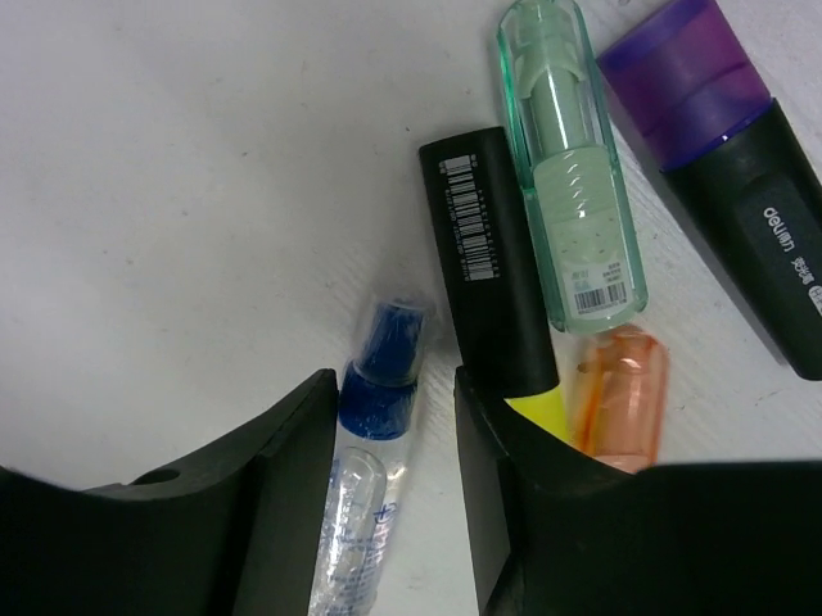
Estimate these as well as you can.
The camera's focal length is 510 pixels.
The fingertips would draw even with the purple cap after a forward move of 2.8 cm.
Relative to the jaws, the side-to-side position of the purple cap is 6.4 cm to the right.
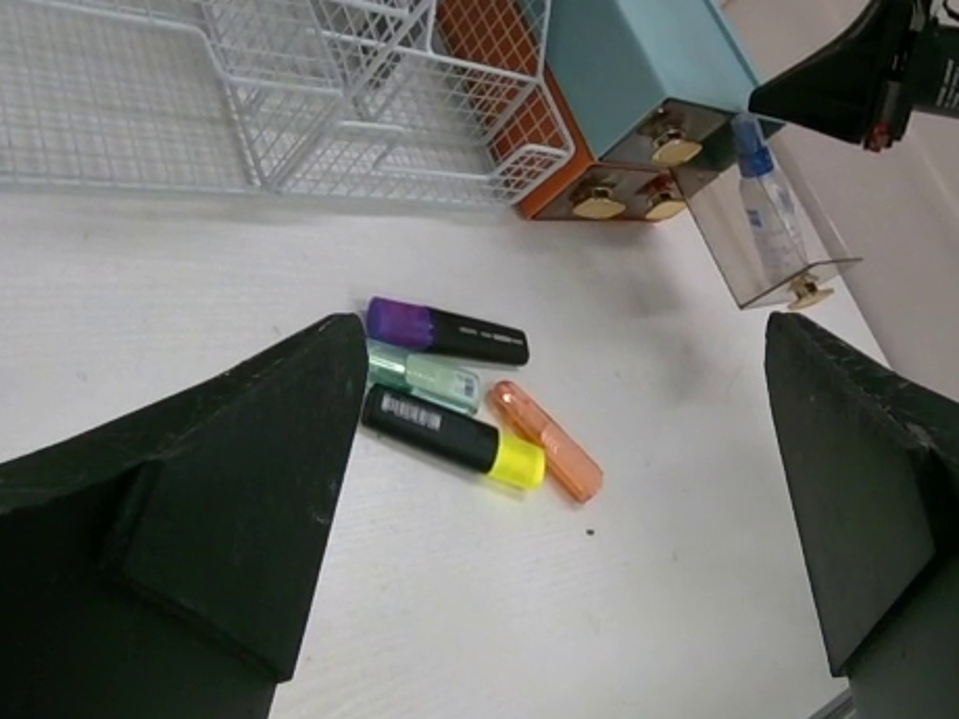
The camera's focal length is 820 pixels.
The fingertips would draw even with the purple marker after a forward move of 16.1 cm.
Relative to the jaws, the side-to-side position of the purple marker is 8.9 cm to the left.
